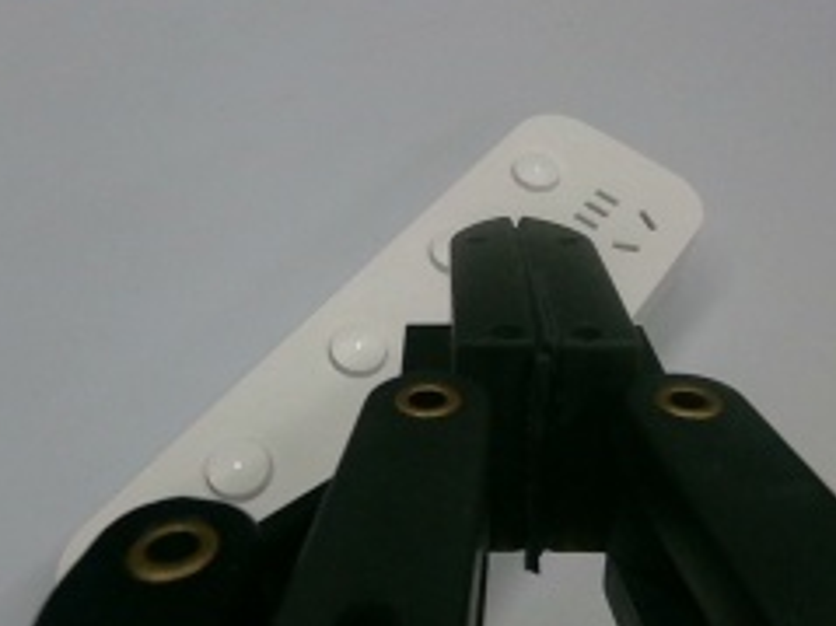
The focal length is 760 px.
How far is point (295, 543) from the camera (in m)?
0.072
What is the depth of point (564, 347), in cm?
8.3
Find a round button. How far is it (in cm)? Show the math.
Pixel: (236, 466)
Endpoints: (208, 470), (271, 470)
Span in pixels = 271 - 208 = 63 px
Actual span ~ 1.4 cm
Distance = focal length * actual span / span in pixels = 760 * 1.4 / 63 = 16.9 cm
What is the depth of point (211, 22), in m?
0.317
